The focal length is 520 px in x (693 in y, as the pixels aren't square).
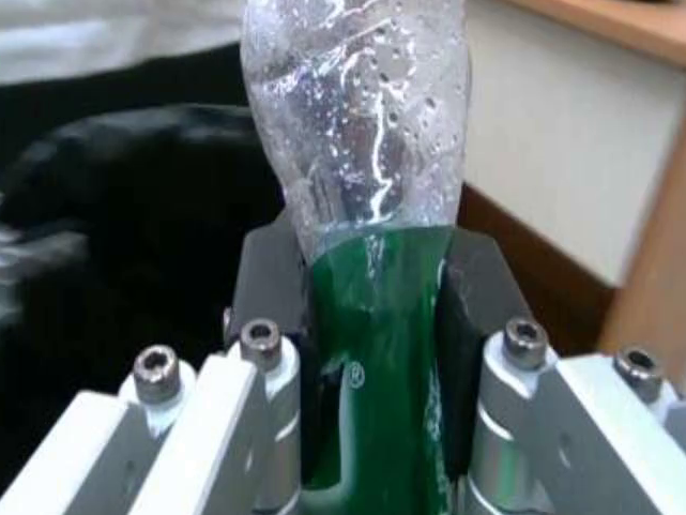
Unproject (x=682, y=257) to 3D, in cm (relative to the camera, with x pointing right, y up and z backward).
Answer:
(30.8, 0.0, -48.9)

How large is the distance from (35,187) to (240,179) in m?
0.087

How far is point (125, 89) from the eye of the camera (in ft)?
1.874

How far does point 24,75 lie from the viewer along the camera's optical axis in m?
0.462

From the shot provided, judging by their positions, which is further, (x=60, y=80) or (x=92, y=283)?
(x=60, y=80)

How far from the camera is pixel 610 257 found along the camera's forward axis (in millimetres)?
473

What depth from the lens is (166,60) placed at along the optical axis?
1.894ft

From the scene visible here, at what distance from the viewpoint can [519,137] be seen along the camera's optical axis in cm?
51.5

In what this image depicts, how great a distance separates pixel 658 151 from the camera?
1.380ft

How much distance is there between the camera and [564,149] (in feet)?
1.576

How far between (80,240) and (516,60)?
412 millimetres

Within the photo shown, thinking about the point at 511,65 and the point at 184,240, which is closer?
the point at 184,240

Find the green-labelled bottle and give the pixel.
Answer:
(357, 111)

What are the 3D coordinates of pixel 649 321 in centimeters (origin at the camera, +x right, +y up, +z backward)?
(28.2, -4.4, -49.8)

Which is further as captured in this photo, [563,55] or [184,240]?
[563,55]

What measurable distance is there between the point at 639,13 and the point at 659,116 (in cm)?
8.2

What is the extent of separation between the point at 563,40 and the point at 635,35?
6.1 centimetres

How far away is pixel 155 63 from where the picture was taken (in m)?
0.573
